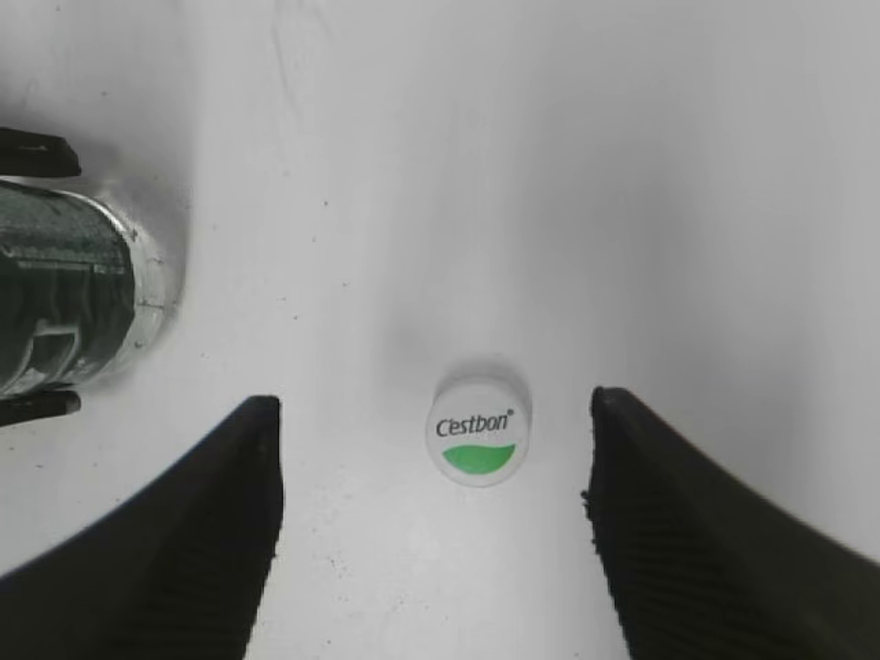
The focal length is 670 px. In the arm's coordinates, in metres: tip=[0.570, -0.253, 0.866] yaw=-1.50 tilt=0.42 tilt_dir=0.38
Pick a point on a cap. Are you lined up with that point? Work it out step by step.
Cap: at (477, 444)
Where the gripper would land: (467, 382)
Gap right in the image ≈ 0.004 m
Gap up in the image ≈ -0.017 m
Image right, in the arm's axes = (cos(yaw), sin(yaw)) = (cos(-1.50), sin(-1.50)) = (0.071, -0.997)
Image up, in the arm's axes = (-sin(yaw), cos(yaw)) = (0.997, 0.071)
Move = gap right × image right + gap up × image up = 0.004 × (0.071, -0.997) + (-0.017) × (0.997, 0.071) = (-0.017, -0.005) m
New position = tip + move = (0.570, -0.253) + (-0.017, -0.005) = (0.553, -0.258) m
Distance to move = √((-0.017)² + (-0.005)²) = 0.018 m
Lined up (within 0.02 m)? 0.018 < 0.02, so yes
